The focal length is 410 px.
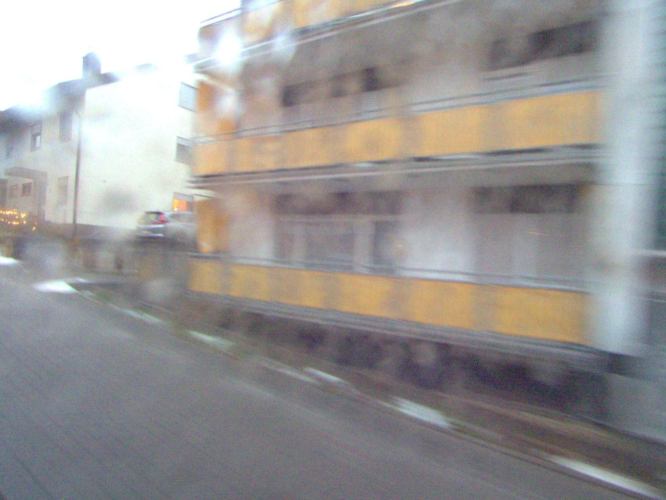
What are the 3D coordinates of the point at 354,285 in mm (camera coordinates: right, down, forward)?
(421, 650, 7847)

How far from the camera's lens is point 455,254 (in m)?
8.35

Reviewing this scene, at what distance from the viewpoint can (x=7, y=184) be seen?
24.1 m

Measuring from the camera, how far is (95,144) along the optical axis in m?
18.7

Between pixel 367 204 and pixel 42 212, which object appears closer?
pixel 367 204

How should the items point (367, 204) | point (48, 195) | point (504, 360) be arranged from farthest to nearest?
1. point (48, 195)
2. point (367, 204)
3. point (504, 360)

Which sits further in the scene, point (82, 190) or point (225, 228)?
point (82, 190)

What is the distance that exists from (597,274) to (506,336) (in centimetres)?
216

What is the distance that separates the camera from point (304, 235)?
35.3 feet

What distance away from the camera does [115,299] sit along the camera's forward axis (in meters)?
7.97

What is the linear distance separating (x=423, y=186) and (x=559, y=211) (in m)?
2.62

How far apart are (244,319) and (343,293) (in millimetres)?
4465

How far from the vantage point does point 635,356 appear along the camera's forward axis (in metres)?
6.41

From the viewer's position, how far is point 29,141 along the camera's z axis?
22345 mm

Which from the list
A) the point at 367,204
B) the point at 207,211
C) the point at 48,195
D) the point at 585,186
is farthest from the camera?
the point at 48,195

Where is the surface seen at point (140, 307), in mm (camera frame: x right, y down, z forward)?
(-3367, 966, 7313)

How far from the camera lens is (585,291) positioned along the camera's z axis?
5.78 metres

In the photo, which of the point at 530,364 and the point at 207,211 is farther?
the point at 207,211

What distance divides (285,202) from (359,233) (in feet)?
7.32

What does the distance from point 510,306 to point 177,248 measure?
13.0 metres

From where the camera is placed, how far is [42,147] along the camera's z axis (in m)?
21.3

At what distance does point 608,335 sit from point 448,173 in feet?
12.5

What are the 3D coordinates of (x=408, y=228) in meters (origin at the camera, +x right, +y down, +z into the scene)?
(1.65, -0.45, 8.94)
